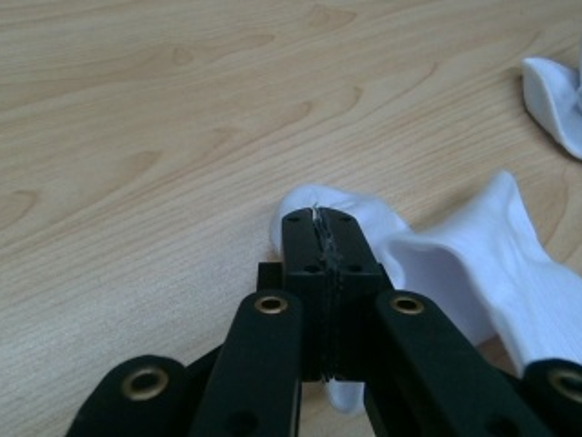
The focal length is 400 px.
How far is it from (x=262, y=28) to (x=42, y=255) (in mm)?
177

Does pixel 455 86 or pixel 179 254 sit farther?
pixel 455 86

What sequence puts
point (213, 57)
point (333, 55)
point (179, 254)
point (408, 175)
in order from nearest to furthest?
point (179, 254) → point (408, 175) → point (213, 57) → point (333, 55)

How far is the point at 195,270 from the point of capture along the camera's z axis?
0.146 metres

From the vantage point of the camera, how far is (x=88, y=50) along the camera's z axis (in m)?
0.199

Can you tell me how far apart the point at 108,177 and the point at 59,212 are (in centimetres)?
2.3

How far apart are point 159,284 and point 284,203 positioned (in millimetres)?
59

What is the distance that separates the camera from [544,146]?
0.736 ft

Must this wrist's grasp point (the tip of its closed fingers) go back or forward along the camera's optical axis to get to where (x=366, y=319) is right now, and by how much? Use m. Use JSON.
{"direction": "back", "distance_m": 0.036}

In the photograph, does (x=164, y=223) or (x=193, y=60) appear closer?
(x=164, y=223)

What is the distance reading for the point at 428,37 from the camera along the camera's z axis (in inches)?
10.42

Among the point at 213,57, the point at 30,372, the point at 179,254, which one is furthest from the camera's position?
the point at 213,57

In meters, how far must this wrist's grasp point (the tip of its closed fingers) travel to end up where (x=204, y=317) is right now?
0.051

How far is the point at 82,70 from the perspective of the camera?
0.191 meters

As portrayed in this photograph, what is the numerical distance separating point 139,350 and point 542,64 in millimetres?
266

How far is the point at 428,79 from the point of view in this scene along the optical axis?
239 mm

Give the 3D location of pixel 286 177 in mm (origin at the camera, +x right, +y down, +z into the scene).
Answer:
(-2, -18, 178)

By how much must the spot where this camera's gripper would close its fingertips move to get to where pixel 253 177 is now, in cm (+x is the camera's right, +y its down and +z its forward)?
(-2.2, -2.6, 6.1)

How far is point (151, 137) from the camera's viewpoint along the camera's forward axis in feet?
0.578

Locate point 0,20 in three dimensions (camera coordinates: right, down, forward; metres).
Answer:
(-0.152, -0.103, 0.199)

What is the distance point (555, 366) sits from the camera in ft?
0.190

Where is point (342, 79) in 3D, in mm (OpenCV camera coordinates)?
(29, -79, 224)

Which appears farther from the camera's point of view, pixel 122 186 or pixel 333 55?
pixel 333 55

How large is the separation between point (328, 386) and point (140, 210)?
97mm

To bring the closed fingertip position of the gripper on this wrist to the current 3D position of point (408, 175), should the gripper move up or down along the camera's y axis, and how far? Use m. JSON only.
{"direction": "up", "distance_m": 0.028}

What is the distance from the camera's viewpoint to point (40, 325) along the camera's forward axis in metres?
0.126

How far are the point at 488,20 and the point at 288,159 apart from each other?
0.217 meters
